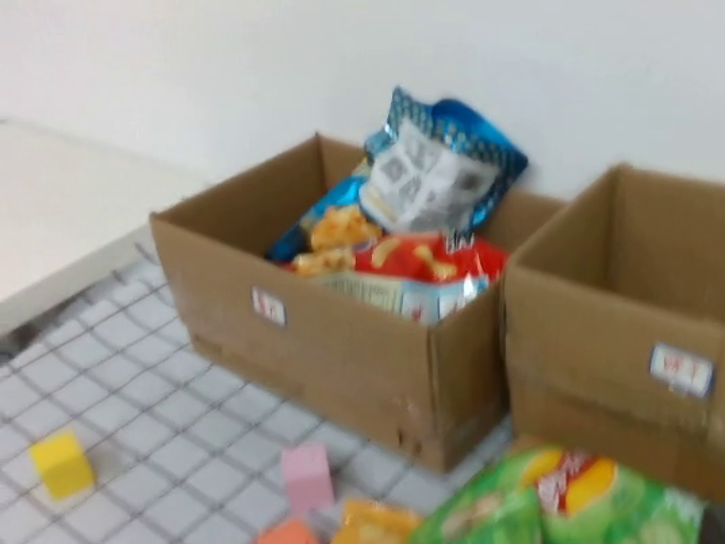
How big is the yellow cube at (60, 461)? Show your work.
True size ≈ 5.0 cm
Edge pixels: (48, 436), (76, 493)
Apparent size = √((76 − 48)² + (493 − 436)²) = 64 px
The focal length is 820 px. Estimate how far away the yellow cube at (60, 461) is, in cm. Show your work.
Distance = focal length × true size / apparent size = 820 × 5.0 / 64 = 64.1 cm
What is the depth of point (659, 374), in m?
0.499
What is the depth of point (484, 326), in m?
0.588
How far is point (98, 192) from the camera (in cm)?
101.9
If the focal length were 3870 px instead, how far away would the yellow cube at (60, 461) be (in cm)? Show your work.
Distance = focal length × true size / apparent size = 3870 × 5.0 / 64 = 302.3 cm
